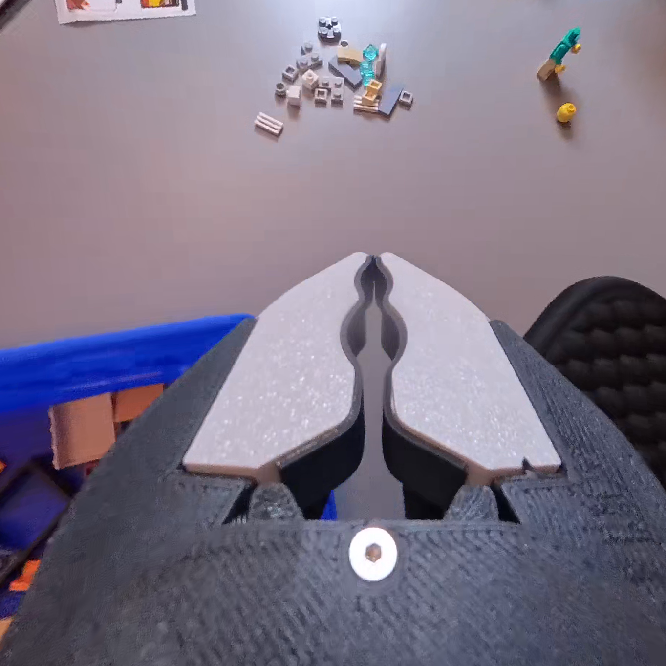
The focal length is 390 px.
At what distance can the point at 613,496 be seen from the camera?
0.059m

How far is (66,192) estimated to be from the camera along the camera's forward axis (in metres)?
0.242

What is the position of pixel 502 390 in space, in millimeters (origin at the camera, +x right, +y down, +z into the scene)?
(34, 11, 76)

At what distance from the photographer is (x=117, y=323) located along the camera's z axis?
239 millimetres

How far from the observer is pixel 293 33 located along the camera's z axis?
0.800ft

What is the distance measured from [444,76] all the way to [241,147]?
14.5cm

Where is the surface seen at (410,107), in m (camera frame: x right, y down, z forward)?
(0.053, -0.152, 0.240)

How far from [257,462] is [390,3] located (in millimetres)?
309

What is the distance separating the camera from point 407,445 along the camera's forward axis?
7.1 cm

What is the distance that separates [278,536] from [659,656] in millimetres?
44

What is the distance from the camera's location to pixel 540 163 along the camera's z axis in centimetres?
23.6

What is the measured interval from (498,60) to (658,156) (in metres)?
0.130

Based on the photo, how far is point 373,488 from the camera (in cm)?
23.1

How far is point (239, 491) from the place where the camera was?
6.6cm

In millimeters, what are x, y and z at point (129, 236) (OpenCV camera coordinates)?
(-117, -59, 240)

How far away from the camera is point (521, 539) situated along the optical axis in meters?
0.053
